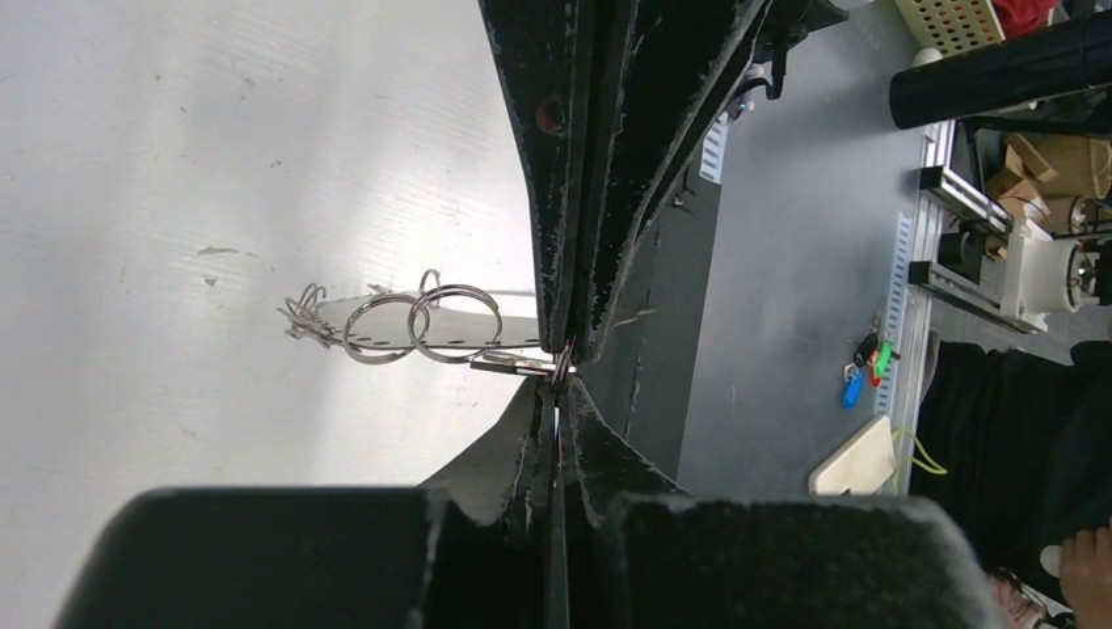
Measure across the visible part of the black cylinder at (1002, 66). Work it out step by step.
True size ~ 6.5 cm
Edge pixels: (997, 45), (1012, 105)
Apparent size = sqrt((1012 - 997)**2 + (105 - 45)**2) = 62 px
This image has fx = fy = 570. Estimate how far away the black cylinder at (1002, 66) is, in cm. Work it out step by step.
Distance from the camera = focal length * true size / apparent size = 570 * 6.5 / 62 = 59.8 cm
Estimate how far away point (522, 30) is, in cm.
7.8
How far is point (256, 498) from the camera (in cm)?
3.4
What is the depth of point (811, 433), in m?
0.61
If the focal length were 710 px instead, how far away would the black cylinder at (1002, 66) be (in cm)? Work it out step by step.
Distance from the camera = focal length * true size / apparent size = 710 * 6.5 / 62 = 74.4 cm
